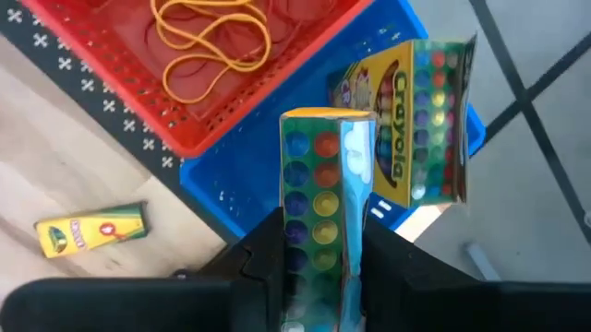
Q1. So which is further, point (315, 287) or point (138, 50)?
A1. Point (138, 50).

Q2. Determine whether point (579, 272) or the crayon box seen at (315, 193) is closer to the camera.
A2. The crayon box seen at (315, 193).

Q3. Would you say point (376, 48) is behind point (393, 296), depth-wise, from the camera's view? (yes/no)
A3. Yes.

